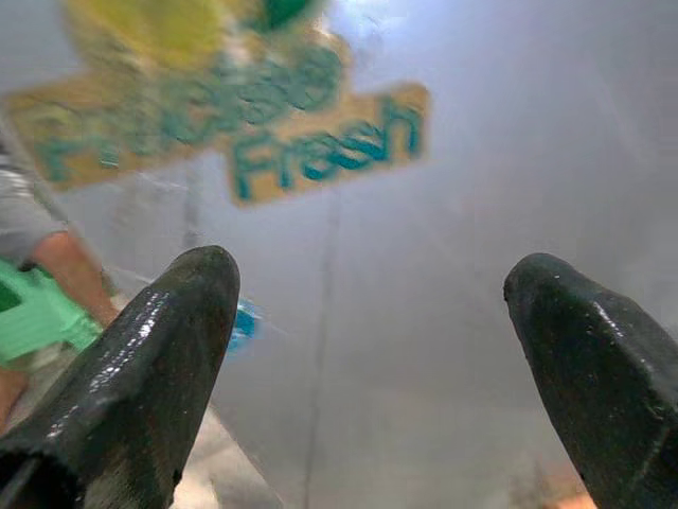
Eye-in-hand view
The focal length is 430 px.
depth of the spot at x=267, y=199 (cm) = 25
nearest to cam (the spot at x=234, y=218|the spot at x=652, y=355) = spot at x=652, y=355
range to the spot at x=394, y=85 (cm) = 22
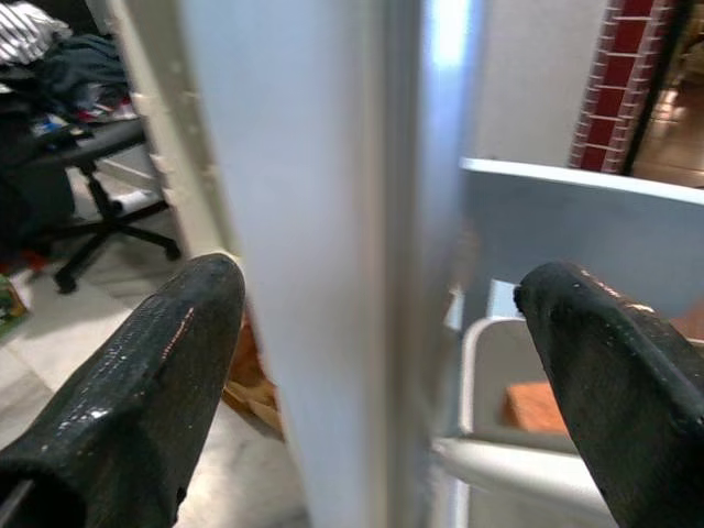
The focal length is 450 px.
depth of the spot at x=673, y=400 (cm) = 6
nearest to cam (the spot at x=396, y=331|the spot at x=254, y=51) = spot at x=254, y=51
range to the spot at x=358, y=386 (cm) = 33
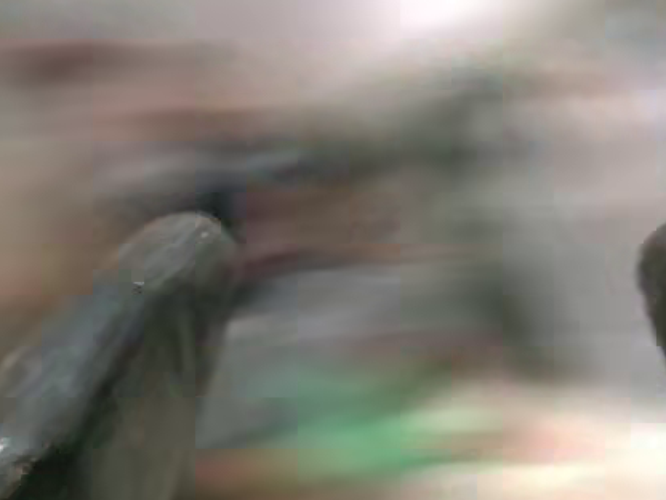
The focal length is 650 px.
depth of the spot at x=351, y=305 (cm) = 82
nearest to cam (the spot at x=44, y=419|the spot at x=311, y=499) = spot at x=44, y=419
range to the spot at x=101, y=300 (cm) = 7
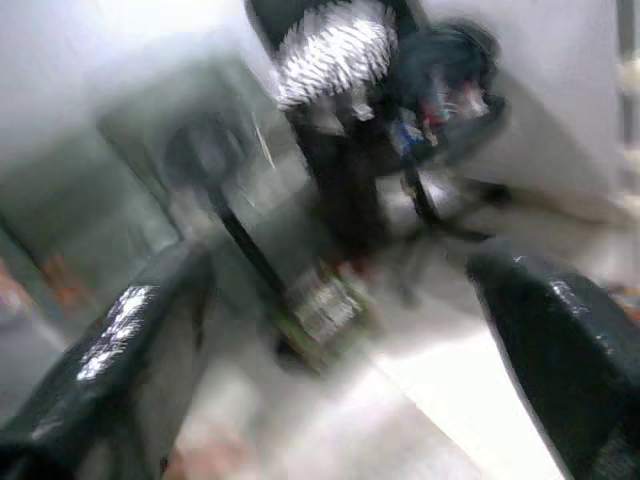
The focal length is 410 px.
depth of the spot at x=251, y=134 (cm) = 102
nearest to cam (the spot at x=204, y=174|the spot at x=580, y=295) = spot at x=580, y=295
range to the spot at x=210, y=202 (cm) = 110
